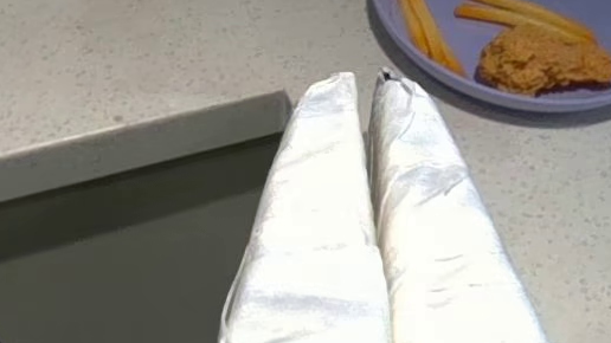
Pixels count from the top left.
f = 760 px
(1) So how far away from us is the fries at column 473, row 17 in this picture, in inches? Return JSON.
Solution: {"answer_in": 19.1}
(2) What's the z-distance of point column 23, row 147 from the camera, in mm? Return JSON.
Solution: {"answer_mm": 412}
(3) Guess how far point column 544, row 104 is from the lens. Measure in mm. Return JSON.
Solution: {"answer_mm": 414}
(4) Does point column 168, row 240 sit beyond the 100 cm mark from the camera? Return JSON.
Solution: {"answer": false}
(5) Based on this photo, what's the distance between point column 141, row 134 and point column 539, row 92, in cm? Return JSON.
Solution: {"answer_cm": 22.9}
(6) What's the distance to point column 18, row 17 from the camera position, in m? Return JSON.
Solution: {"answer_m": 0.475}
